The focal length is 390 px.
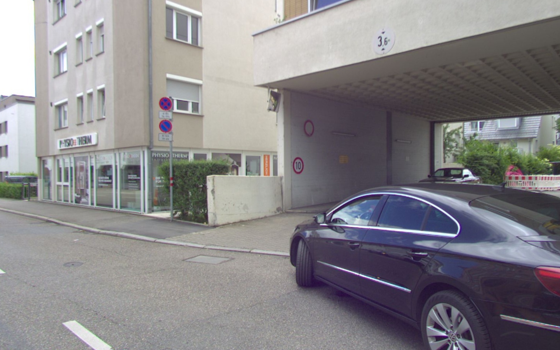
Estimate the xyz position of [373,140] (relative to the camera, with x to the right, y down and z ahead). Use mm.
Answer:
(4046, -1467, 16695)

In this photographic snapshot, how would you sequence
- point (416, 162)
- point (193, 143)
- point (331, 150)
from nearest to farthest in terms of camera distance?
point (331, 150) → point (193, 143) → point (416, 162)

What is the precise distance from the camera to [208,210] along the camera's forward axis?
10.8m

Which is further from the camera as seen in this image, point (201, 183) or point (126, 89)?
point (126, 89)

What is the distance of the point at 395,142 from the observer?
18211 mm

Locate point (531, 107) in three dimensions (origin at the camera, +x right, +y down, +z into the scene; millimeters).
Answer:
(11184, -2895, 16939)

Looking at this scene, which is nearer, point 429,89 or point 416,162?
point 429,89

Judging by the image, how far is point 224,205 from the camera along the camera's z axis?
10.9 metres

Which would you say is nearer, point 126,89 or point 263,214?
point 263,214

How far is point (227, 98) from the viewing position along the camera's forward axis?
56.0 ft

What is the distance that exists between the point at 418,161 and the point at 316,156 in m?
8.57

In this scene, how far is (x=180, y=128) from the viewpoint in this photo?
15.4 meters

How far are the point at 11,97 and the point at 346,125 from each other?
51.1 m

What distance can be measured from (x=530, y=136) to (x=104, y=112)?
41.0m

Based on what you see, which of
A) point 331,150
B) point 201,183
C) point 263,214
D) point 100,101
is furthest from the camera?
point 100,101

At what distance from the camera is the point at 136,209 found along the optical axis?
53.7ft

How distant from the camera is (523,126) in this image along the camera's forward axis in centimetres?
4153

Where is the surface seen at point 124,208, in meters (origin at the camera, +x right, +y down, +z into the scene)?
(-6.69, 1.38, 16.80)

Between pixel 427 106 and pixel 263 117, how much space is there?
294 inches

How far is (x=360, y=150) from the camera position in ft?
52.3

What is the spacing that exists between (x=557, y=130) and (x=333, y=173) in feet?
129

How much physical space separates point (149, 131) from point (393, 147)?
10.8m

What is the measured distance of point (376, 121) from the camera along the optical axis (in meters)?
16.9
